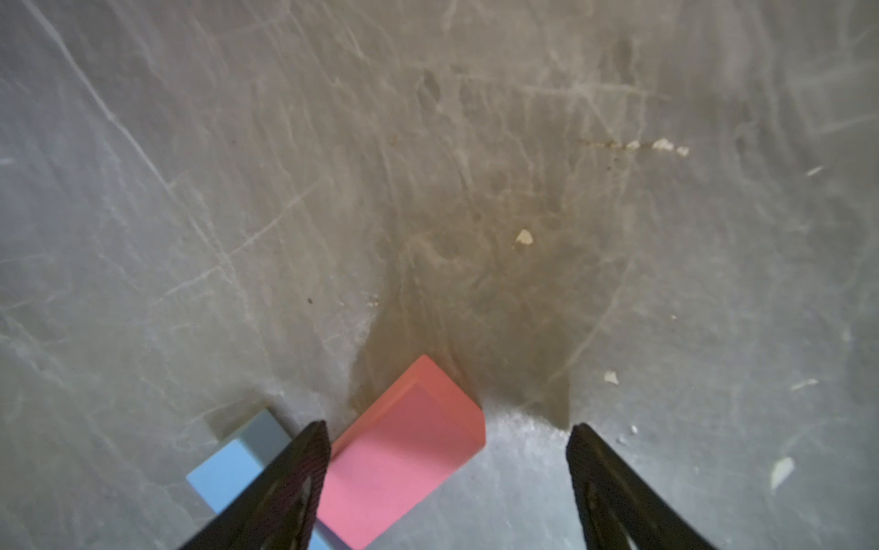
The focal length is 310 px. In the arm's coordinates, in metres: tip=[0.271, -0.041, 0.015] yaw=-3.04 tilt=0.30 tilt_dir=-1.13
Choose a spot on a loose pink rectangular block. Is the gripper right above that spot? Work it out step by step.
Loose pink rectangular block: pixel (399, 458)
Going straight down, the gripper lands at: (441, 440)
Offset right in the image ≈ -0.013 m
Offset up in the image ≈ -0.005 m
Image right, in the arm's axes = (cos(yaw), sin(yaw)) = (cos(-3.04), sin(-3.04)) = (-0.995, -0.101)
Image up, in the arm's axes = (-sin(yaw), cos(yaw)) = (0.101, -0.995)
Move = offset right × image right + offset up × image up = -0.013 × (-0.995, -0.101) + (-0.005) × (0.101, -0.995) = (0.012, 0.006) m
Target = tip + move = (0.271, -0.041) + (0.012, 0.006) = (0.283, -0.035) m
Length of the move = √(0.012² + 0.006²) = 0.013 m
Lined up (within 0.02 m)? 0.013 < 0.02, so yes
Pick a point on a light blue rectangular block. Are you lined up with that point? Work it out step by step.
Light blue rectangular block: pixel (228, 471)
Going straight down, the gripper lands at: (441, 440)
Offset right in the image ≈ -0.072 m
Offset up in the image ≈ -0.015 m
Image right, in the arm's axes = (cos(yaw), sin(yaw)) = (cos(-3.04), sin(-3.04)) = (-0.995, -0.101)
Image up, in the arm's axes = (-sin(yaw), cos(yaw)) = (0.101, -0.995)
Move = offset right × image right + offset up × image up = -0.072 × (-0.995, -0.101) + (-0.015) × (0.101, -0.995) = (0.070, 0.022) m
Target = tip + move = (0.271, -0.041) + (0.070, 0.022) = (0.341, -0.019) m
Length of the move = √(0.070² + 0.022²) = 0.073 m
Lined up (within 0.02 m)? 0.073 ≥ 0.02, so no
